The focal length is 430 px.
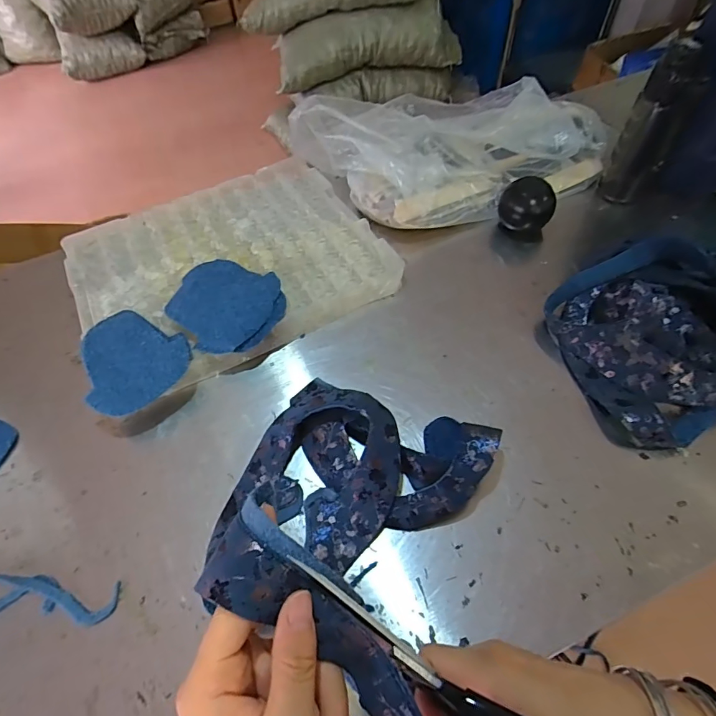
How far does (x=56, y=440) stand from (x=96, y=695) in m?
0.291

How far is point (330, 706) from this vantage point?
185 millimetres

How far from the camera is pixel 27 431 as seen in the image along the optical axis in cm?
54.0

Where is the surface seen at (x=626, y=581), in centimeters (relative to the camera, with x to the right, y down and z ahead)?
(25.2, 21.1, 40.9)

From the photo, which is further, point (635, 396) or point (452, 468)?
point (635, 396)

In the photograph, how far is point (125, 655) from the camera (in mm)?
388

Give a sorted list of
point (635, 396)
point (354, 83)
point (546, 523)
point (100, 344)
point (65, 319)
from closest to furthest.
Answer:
point (546, 523) → point (635, 396) → point (100, 344) → point (65, 319) → point (354, 83)

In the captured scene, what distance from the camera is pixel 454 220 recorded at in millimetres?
708

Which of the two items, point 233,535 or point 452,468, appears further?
point 452,468

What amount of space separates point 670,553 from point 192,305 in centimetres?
61.6

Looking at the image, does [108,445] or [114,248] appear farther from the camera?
[114,248]

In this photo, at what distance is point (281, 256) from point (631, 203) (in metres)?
0.601

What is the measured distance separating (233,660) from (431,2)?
115.53 inches

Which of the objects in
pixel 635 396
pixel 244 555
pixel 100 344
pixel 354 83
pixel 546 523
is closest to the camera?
pixel 244 555

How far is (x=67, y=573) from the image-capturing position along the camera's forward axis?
16.93 inches

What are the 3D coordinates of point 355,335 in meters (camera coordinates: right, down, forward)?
(-0.005, -0.031, 0.609)

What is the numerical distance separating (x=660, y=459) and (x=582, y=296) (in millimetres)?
226

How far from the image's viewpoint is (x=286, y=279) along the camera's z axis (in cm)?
65.1

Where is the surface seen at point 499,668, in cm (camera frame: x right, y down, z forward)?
(7.4, 16.2, 22.3)

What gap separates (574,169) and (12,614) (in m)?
0.991

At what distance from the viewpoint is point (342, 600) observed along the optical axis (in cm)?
19.6

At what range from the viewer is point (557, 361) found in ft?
1.844

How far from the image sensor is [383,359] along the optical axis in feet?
1.919
